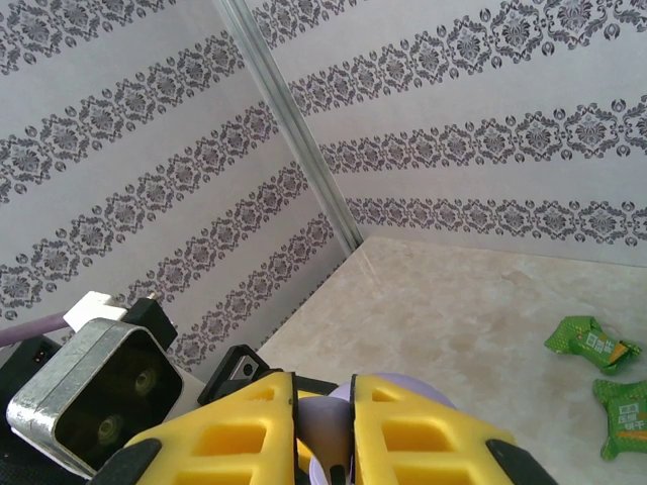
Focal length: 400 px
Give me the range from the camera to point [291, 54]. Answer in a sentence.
The camera sees point [291, 54] at a depth of 71.3 cm.
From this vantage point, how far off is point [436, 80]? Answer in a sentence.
Looking through the camera, point [436, 80] is about 55.9 cm away.
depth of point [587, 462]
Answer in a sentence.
The estimated depth of point [587, 462] from the camera is 38.1 cm.
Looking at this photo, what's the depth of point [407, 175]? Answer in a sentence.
The depth of point [407, 175] is 71.3 cm.
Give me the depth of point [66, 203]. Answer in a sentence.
Judging by eye, point [66, 203] is 59.0 cm from the camera.
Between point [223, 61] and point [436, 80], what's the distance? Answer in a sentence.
The real-world distance between point [223, 61] and point [436, 80] is approximately 38.9 cm.
